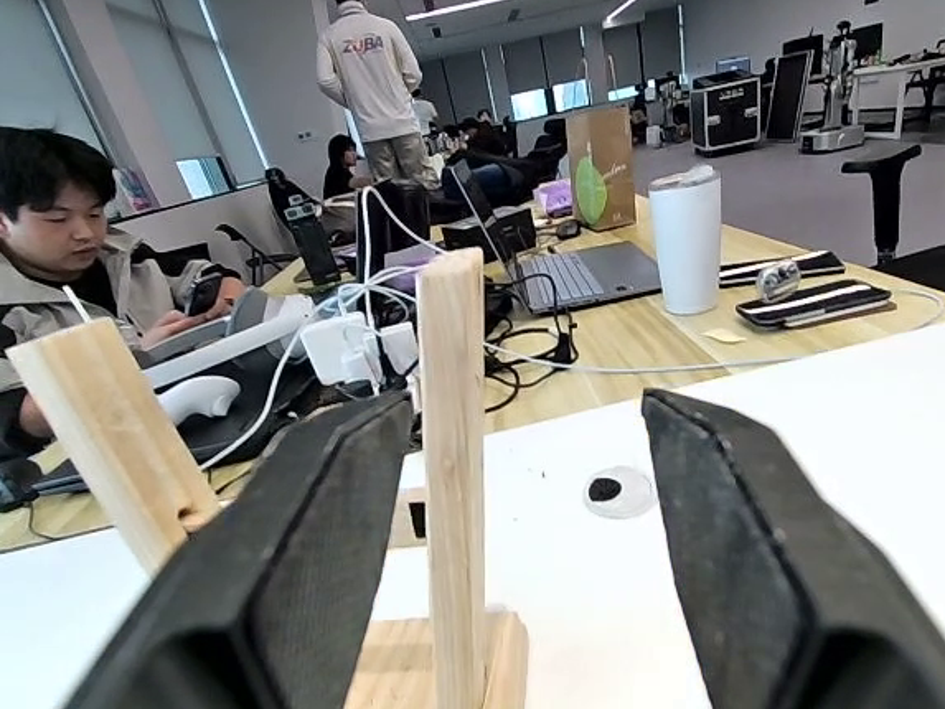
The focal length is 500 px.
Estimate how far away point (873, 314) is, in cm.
56.4
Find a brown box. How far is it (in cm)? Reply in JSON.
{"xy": [602, 162], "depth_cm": 120.1}
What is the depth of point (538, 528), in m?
0.37
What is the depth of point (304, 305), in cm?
71.3
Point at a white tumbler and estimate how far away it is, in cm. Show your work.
Pixel: (685, 238)
Opposite edges: (683, 171), (693, 314)
Size in the image = √((693 - 683)² + (314 - 171)²) = 143 px
Physical size ≈ 18.0 cm
Distance from the camera = focal length · physical size / size in the image = 500 · 18.0 / 143 = 62.9 cm
